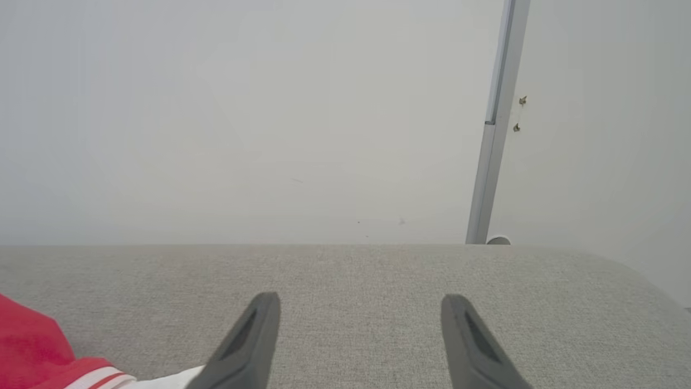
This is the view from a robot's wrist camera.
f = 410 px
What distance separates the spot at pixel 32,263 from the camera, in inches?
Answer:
15.7 inches or so.
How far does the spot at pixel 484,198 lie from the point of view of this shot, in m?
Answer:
It's roughly 0.618 metres from the lens.
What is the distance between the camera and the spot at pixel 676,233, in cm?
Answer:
Roughly 66.9 centimetres.
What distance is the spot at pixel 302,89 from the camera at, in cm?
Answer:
The depth is 53.3 centimetres.
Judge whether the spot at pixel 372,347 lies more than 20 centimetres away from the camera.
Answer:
Yes
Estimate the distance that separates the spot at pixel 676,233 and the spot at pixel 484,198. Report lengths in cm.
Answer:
Straight line: 36.1 centimetres.
